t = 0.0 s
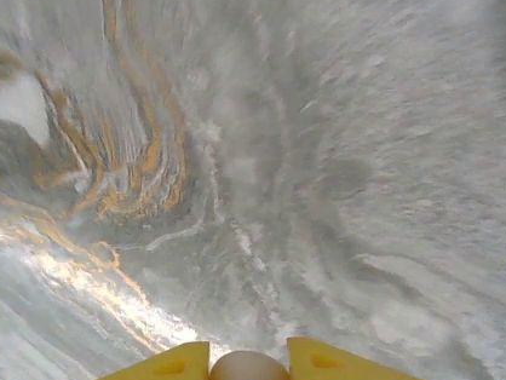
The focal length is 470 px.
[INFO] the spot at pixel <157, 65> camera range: 133 millimetres
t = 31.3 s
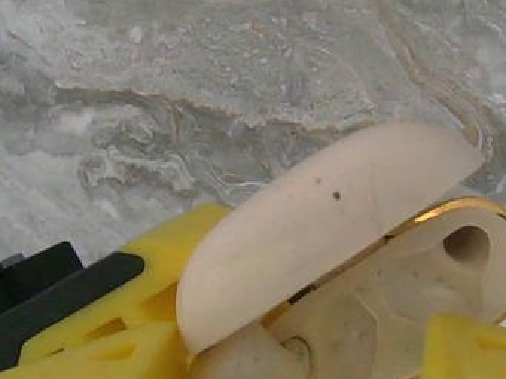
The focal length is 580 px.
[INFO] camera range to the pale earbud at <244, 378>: 93 millimetres
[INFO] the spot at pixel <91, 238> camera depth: 410 millimetres
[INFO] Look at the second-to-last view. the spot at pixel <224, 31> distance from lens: 129 millimetres
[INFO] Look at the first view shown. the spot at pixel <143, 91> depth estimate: 134 millimetres
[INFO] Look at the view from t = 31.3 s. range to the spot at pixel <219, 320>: 88 millimetres
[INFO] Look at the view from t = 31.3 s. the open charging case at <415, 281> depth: 101 millimetres
